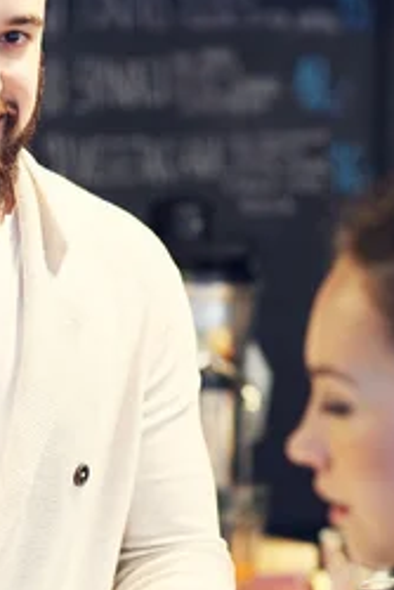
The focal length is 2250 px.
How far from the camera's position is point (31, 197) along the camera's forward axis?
7.93 ft

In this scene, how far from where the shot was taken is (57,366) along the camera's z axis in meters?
2.31

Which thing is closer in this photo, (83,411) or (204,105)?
(83,411)

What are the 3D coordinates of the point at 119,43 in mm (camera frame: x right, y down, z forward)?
(-170, -545, 4929)

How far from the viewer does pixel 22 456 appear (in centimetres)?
225

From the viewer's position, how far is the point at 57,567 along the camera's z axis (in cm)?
230

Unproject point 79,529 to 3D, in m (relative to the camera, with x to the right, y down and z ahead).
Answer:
(-0.12, 0.24, 2.32)

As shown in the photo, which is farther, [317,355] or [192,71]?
[192,71]

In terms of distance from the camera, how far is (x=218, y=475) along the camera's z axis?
414cm

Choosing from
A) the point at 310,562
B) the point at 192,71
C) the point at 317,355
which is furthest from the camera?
the point at 192,71

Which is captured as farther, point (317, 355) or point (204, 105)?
point (204, 105)

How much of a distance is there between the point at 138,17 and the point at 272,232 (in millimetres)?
565

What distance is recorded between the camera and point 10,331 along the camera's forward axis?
2355 mm

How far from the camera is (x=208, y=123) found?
198 inches

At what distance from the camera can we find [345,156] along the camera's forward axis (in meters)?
5.14

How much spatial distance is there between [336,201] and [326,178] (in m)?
0.06

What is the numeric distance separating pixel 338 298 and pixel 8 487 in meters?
1.05

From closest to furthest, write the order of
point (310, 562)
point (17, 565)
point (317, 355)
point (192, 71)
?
point (317, 355), point (17, 565), point (310, 562), point (192, 71)

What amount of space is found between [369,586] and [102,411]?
39 centimetres

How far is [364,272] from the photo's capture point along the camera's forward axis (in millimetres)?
1227

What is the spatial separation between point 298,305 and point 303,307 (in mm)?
15

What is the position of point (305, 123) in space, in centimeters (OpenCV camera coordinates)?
(24, -38, 510)

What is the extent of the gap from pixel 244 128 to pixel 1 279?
2699mm
